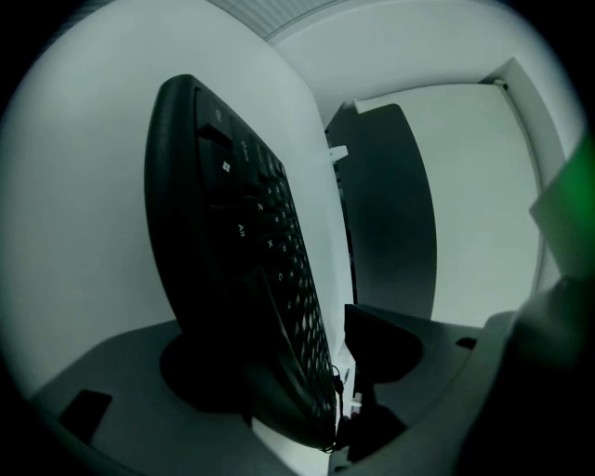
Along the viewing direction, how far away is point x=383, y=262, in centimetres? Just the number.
36.5
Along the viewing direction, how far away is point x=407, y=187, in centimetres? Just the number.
30.2
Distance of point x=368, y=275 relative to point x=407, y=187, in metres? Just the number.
0.274
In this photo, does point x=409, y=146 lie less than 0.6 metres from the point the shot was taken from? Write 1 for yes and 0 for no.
1
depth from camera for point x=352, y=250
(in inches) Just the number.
16.3
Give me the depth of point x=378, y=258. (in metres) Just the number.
0.371
